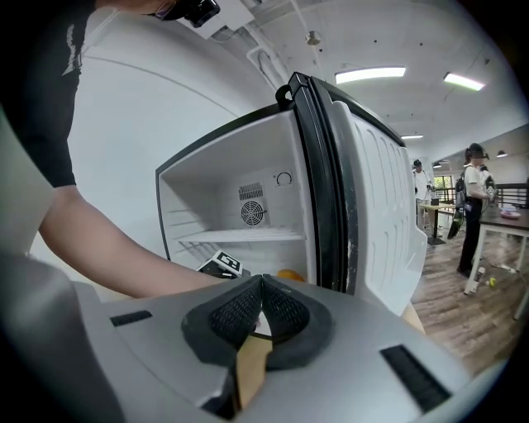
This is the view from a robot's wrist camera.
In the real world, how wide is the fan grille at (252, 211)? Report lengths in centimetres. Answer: about 7.7 cm
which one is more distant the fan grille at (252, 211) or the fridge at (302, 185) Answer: the fan grille
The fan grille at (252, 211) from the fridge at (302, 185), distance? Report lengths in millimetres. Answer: about 260 mm
